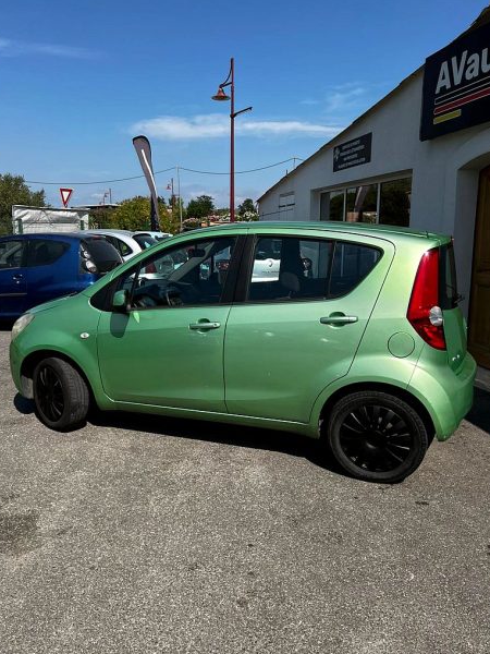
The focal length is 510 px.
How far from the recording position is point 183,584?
8.04 ft

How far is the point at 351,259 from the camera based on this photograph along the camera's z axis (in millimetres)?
3356

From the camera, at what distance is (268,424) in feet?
11.8

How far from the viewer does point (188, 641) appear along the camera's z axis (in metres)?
2.12

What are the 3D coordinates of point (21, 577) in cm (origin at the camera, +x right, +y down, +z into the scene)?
(-109, 121, 249)

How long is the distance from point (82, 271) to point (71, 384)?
13.1 ft

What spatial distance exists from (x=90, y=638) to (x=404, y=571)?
4.91 feet

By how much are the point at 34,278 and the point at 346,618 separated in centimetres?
702

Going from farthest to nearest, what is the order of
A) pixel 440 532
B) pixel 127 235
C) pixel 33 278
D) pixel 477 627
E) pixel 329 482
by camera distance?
pixel 127 235
pixel 33 278
pixel 329 482
pixel 440 532
pixel 477 627

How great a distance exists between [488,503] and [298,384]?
138 cm

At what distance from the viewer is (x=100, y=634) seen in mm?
2150

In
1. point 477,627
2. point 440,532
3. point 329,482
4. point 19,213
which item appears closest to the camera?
point 477,627

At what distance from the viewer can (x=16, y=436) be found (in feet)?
13.7

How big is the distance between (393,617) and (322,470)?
4.41 feet

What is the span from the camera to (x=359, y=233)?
3347 millimetres

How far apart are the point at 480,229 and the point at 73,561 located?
19.1ft

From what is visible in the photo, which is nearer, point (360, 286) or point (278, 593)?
point (278, 593)

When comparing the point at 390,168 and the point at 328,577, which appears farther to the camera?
the point at 390,168

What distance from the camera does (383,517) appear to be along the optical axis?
3.02m

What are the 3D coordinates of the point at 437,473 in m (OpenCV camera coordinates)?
(1.34, 1.02, 3.60)

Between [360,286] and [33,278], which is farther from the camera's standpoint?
[33,278]

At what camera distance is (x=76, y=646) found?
2.09m

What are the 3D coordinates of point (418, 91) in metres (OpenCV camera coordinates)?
(2.37, -3.22, 6.96)
